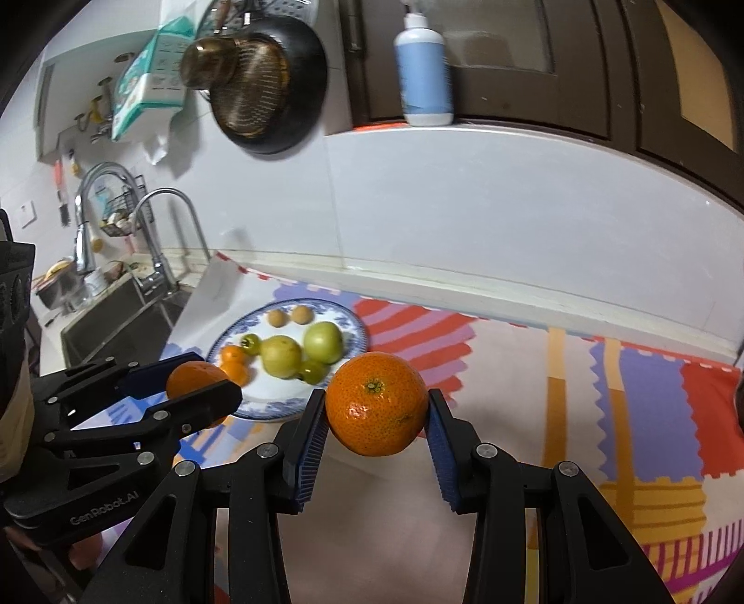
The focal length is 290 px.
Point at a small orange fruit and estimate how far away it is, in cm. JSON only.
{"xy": [375, 395], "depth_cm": 9.7}
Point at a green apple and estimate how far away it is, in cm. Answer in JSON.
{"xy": [324, 343], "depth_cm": 30.7}
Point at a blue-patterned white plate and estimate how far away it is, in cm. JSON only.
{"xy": [269, 399], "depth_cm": 29.0}
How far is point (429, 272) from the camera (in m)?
0.377
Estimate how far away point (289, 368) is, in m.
0.297
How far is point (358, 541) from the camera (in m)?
0.172
